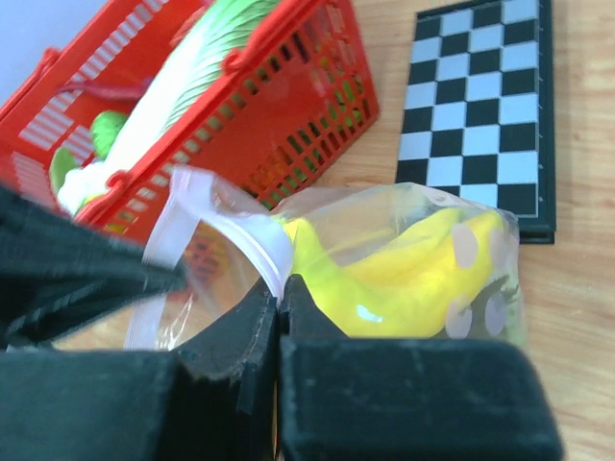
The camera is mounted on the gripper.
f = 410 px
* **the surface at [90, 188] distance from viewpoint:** 49.8 centimeters
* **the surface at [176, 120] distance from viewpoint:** 37.7 centimeters
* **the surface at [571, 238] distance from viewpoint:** 40.4 centimeters
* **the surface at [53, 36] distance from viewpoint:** 76.4 centimeters
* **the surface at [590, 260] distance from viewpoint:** 39.1 centimeters
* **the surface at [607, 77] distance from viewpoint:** 44.9 centimeters
